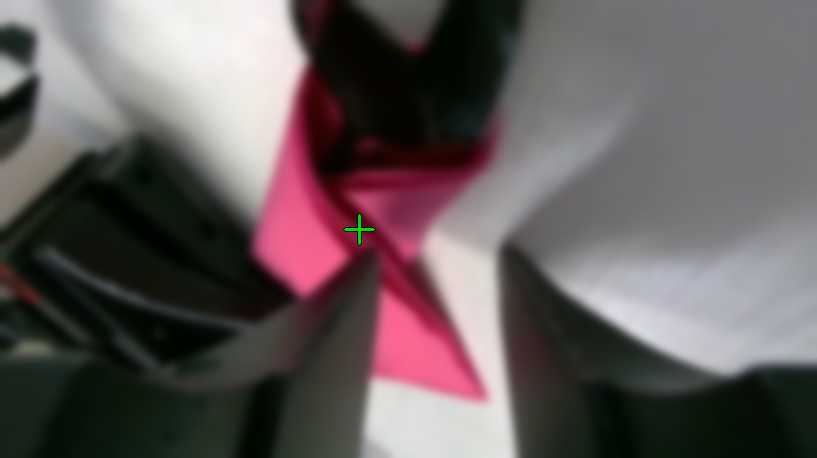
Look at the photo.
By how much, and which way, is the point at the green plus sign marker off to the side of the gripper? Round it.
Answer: 0.02 meters to the left or so.
